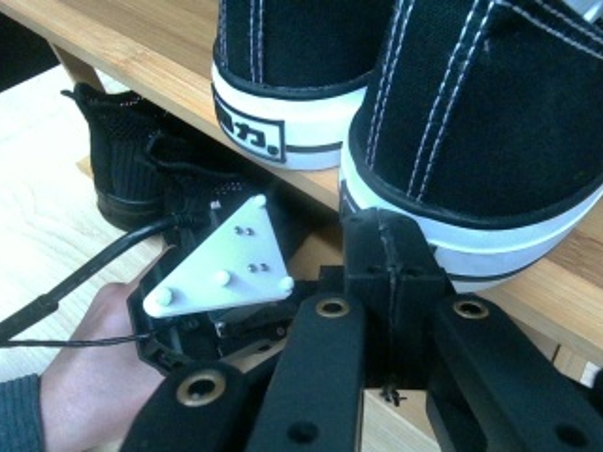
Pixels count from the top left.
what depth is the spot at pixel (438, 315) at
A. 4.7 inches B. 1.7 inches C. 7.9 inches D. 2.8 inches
D.
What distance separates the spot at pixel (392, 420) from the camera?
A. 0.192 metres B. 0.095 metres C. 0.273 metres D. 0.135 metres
C.
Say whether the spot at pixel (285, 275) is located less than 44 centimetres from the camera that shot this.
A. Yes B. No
A.
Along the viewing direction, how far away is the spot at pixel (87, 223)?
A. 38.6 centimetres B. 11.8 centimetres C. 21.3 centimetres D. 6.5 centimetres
A.
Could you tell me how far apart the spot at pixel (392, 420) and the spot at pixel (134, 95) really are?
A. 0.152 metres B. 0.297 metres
B.
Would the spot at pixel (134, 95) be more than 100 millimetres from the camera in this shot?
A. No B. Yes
B.
